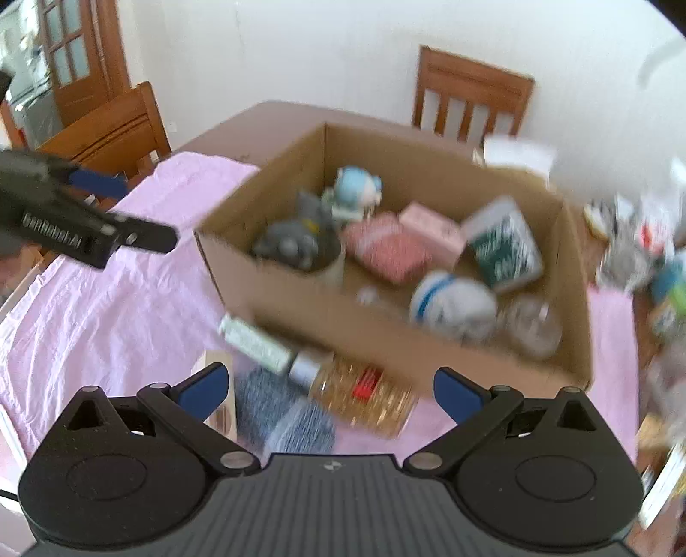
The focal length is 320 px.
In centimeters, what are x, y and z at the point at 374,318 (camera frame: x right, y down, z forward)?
(2.2, 1.6, 18.0)

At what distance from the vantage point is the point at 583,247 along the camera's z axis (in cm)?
39.4

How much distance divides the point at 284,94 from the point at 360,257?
1213 millimetres

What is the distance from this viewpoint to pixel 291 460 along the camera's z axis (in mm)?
55

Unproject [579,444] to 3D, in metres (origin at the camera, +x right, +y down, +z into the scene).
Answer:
(0.055, 0.035, 0.050)

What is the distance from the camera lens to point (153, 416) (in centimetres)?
6.9

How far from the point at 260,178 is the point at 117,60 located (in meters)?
1.902

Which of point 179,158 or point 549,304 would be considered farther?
point 179,158

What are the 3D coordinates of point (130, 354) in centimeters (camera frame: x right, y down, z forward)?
(-20.0, 6.2, 26.1)

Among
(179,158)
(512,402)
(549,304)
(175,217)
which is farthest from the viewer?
(179,158)

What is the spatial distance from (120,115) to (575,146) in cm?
133.0

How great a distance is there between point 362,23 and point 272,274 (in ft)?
3.738

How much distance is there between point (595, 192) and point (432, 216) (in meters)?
1.038

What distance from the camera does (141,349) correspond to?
0.873 ft

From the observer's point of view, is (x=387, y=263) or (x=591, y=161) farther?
(x=591, y=161)

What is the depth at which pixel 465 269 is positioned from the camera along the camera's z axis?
338mm

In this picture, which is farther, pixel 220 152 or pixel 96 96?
pixel 96 96

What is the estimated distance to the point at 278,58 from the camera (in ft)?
3.456

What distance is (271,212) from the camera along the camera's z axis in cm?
30.7

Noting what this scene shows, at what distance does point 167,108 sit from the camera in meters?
1.485

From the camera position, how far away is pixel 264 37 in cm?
99.2

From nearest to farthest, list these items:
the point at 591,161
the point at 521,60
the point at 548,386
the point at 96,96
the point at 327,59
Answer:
the point at 548,386, the point at 521,60, the point at 591,161, the point at 327,59, the point at 96,96
